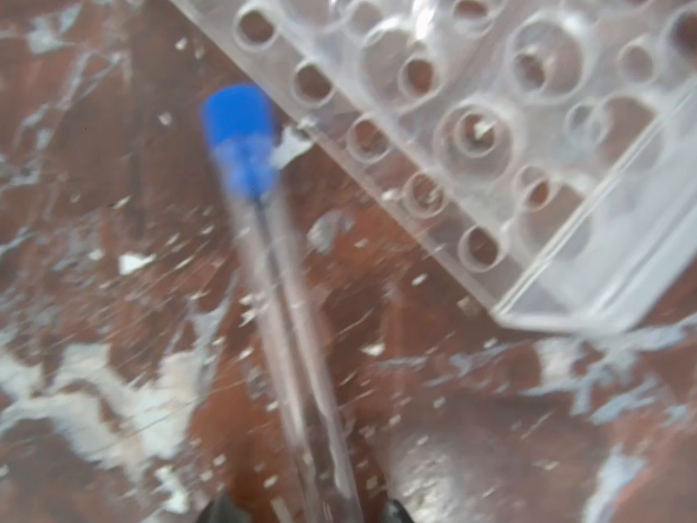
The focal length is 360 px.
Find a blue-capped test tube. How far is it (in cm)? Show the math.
Location: (238, 121)
Edge pixels: (269, 372), (324, 359)
Span in pixels = √((324 − 269)² + (372 − 359)²) = 57 px
Physical span ≈ 1.5 cm
Distance from the camera = focal length × physical span ÷ span in pixels = 360 × 1.5 ÷ 57 = 9.5 cm
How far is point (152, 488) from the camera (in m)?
0.098
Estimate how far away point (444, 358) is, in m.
0.097
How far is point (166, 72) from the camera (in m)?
0.096
